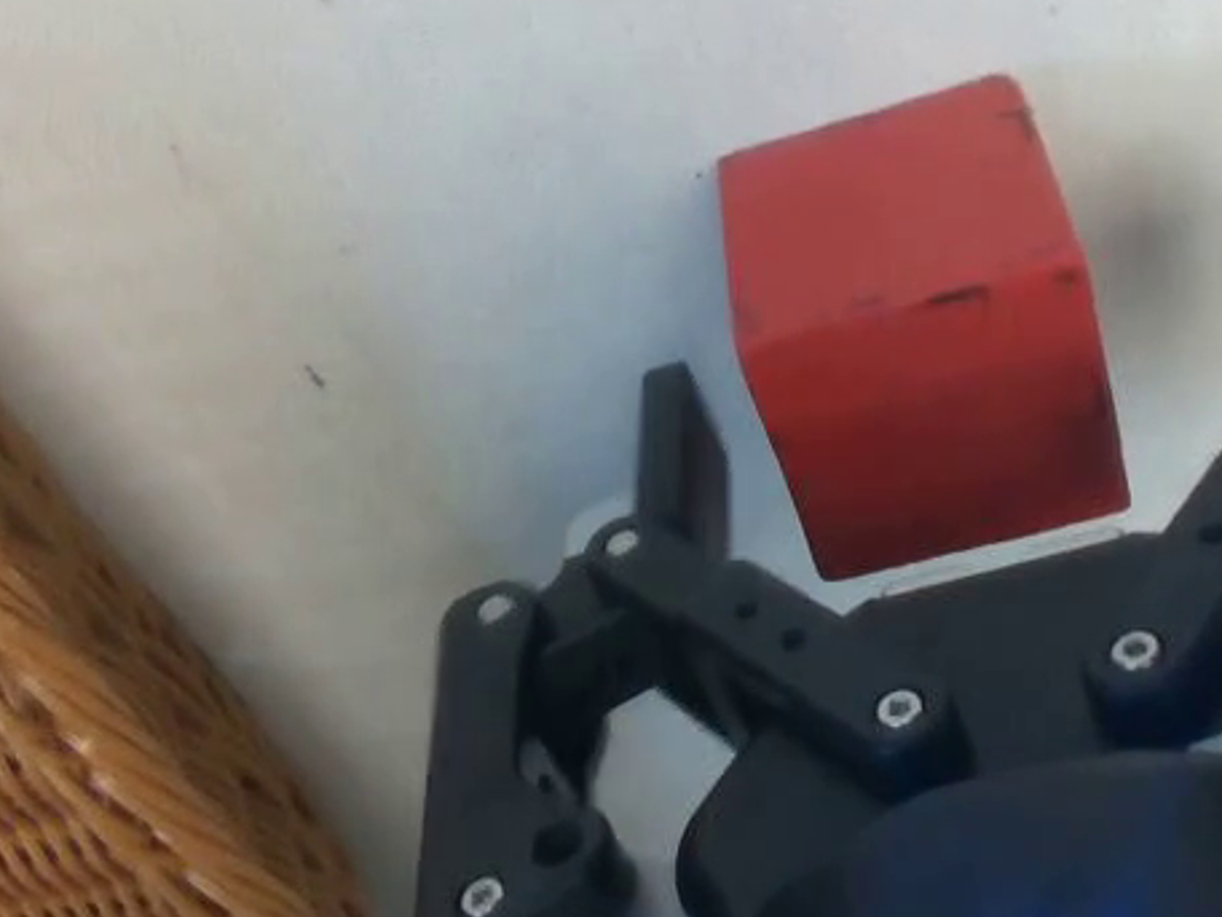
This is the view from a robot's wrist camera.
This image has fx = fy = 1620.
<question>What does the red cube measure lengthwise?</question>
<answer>6.7 centimetres</answer>
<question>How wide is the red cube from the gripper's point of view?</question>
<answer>4.7 centimetres</answer>
